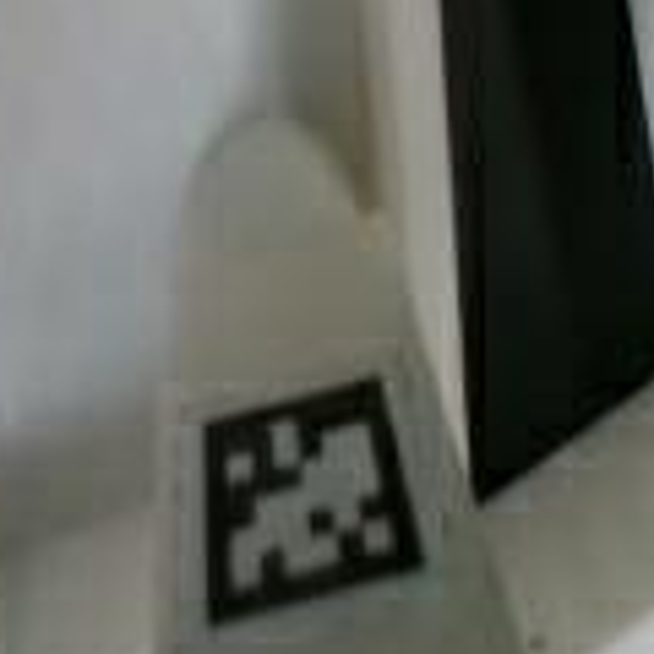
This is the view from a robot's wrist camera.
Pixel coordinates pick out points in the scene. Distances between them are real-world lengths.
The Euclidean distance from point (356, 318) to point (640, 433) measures 7.8 cm.
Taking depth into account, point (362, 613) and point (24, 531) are 9.5 cm apart.
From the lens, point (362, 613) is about 7.6 cm away.
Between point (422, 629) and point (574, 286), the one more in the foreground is point (422, 629).
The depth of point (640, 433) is 16.1 cm.
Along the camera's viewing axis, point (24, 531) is 15.2 cm out.
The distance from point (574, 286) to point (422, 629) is 9.3 cm.
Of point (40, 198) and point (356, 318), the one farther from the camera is point (40, 198).
